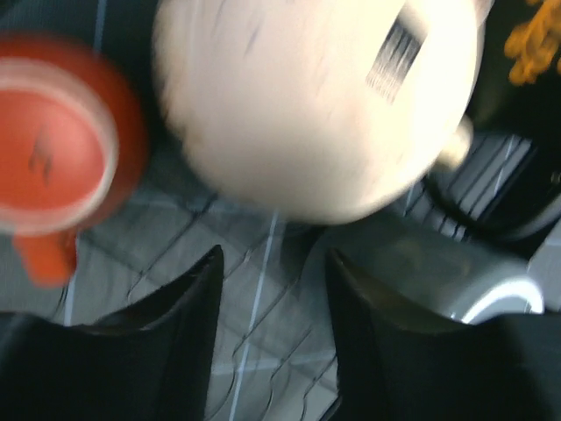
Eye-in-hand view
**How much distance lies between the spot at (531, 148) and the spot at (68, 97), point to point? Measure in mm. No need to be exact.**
317mm.

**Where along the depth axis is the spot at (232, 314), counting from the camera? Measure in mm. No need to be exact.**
214mm.

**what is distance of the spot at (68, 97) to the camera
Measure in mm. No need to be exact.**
81mm.

